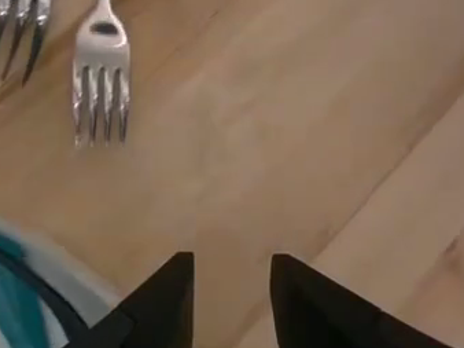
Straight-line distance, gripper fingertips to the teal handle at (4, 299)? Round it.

10 centimeters

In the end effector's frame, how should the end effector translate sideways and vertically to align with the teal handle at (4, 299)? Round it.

left by 8 centimeters, down by 3 centimeters

